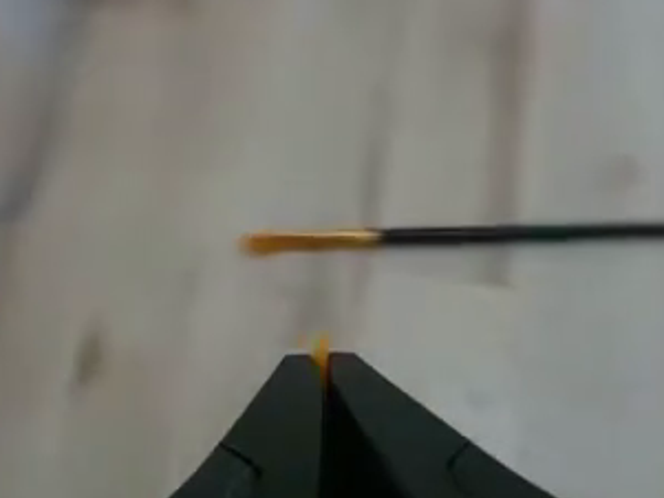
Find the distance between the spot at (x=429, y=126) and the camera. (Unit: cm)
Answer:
24.5 cm
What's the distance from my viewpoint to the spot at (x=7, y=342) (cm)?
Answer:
22.6 cm
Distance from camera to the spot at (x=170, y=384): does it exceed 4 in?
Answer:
Yes
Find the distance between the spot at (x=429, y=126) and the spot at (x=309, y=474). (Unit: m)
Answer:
0.190 m
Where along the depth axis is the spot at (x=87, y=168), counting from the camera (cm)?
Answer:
24.5 cm
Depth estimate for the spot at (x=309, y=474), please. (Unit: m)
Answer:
0.068 m
